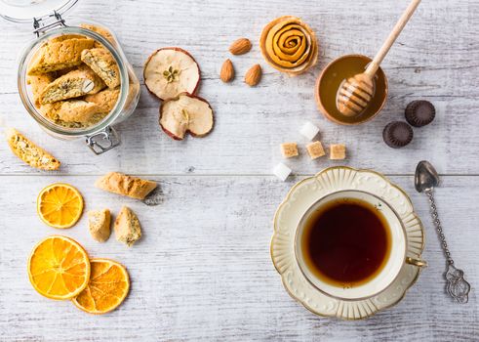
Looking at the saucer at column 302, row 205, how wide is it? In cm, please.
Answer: It's about 14.5 cm across.
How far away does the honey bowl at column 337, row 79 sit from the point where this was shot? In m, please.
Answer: I'd estimate 0.823 m.
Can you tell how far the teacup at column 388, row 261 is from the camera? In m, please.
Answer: It's about 0.792 m away.
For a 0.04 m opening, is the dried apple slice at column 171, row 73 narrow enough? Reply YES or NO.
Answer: NO.
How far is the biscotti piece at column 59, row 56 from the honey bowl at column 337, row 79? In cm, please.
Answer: Roughly 26.7 cm.
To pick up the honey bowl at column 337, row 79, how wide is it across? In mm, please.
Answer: Something like 70 mm.
